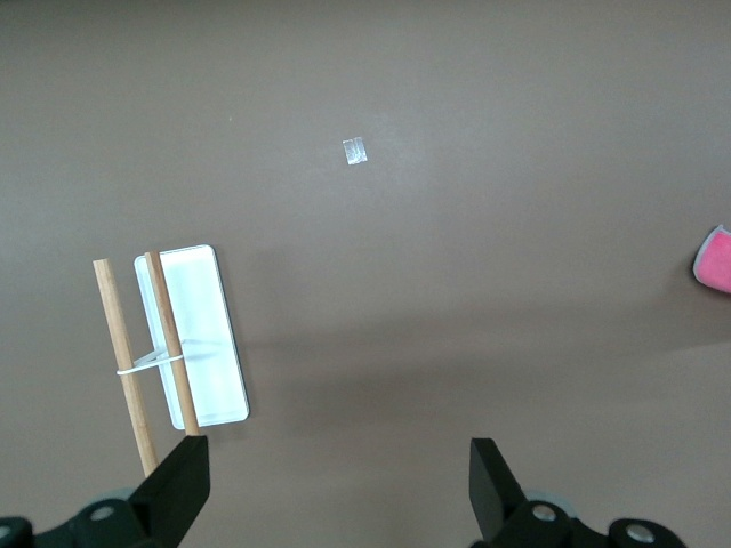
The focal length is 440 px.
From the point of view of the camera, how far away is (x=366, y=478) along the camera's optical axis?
603 mm

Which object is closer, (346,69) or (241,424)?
(346,69)

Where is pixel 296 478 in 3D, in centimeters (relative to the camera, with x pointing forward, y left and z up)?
(60.7, 10.0, -27.6)

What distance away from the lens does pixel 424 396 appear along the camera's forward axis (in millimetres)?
586

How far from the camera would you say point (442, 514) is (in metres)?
0.60

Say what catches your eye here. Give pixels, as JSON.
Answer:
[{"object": "cloth", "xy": [715, 258]}]

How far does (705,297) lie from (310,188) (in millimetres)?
519

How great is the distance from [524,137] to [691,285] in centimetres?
28.4

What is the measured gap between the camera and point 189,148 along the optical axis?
21.93 inches

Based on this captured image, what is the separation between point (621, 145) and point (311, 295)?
42.8cm

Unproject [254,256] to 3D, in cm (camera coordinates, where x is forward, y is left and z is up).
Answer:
(57.1, 14.8, 2.9)

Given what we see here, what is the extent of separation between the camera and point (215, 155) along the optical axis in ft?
1.83

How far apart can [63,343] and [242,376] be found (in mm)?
250

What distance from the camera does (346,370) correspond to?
1.919ft

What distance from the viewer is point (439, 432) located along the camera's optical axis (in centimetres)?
59.1

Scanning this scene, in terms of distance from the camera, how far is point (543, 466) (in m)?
0.59

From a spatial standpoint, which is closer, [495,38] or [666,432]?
[495,38]
